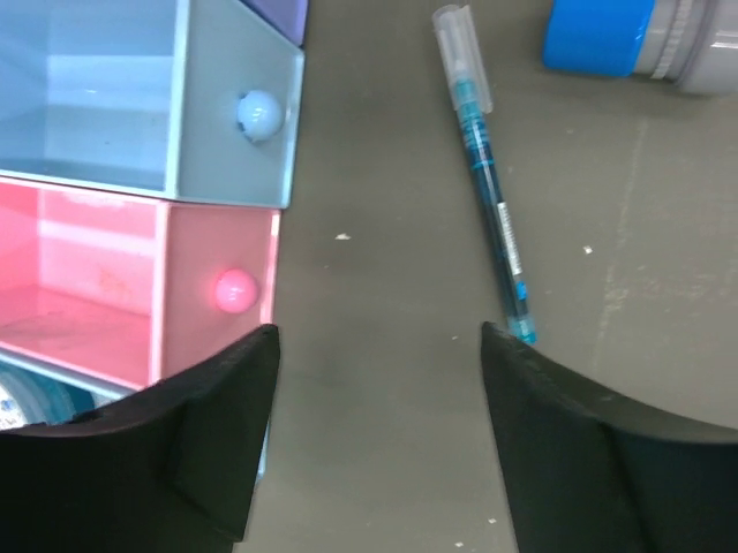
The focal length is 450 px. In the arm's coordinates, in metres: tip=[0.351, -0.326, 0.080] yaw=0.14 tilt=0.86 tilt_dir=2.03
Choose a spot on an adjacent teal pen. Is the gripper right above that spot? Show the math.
Adjacent teal pen: pixel (454, 31)
Going straight down, the gripper lands at: (425, 311)
Gap right in the image ≈ 0.015 m
Gap up in the image ≈ 0.117 m
Image right, in the arm's axes = (cos(yaw), sin(yaw)) = (cos(0.14), sin(0.14)) = (0.990, 0.140)
Image up, in the arm's axes = (-sin(yaw), cos(yaw)) = (-0.140, 0.990)
Move = gap right × image right + gap up × image up = 0.015 × (0.990, 0.140) + 0.117 × (-0.140, 0.990) = (-0.002, 0.118) m
New position = tip + move = (0.351, -0.326) + (-0.002, 0.118) = (0.349, -0.208) m
Distance to move = √((-0.002)² + 0.118²) = 0.118 m
Lined up (within 0.02 m)? 0.118 ≥ 0.02, so no
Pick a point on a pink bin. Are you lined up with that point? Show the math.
Pink bin: pixel (104, 270)
Going straight down, the gripper lands at: (425, 311)
Gap right in the image ≈ -0.187 m
Gap up in the image ≈ 0.017 m
Image right, in the arm's axes = (cos(yaw), sin(yaw)) = (cos(0.14), sin(0.14)) = (0.990, 0.140)
Image up, in the arm's axes = (-sin(yaw), cos(yaw)) = (-0.140, 0.990)
Move = gap right × image right + gap up × image up = -0.187 × (0.990, 0.140) + 0.017 × (-0.140, 0.990) = (-0.188, -0.009) m
New position = tip + move = (0.351, -0.326) + (-0.188, -0.009) = (0.163, -0.335) m
Distance to move = √((-0.188)² + (-0.009)²) = 0.188 m
Lined up (within 0.02 m)? 0.188 ≥ 0.02, so no
